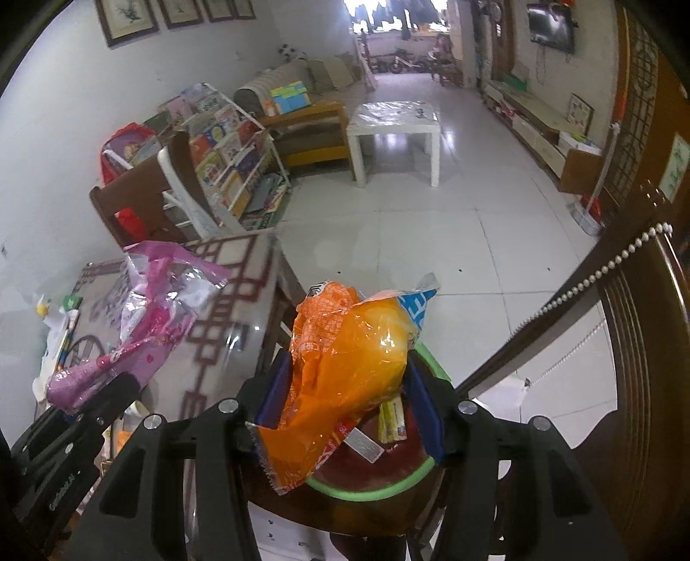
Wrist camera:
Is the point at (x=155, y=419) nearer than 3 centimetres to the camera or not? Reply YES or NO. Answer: NO
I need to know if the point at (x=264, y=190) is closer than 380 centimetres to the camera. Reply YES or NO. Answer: YES
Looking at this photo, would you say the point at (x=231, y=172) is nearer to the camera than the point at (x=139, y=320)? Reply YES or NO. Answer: NO
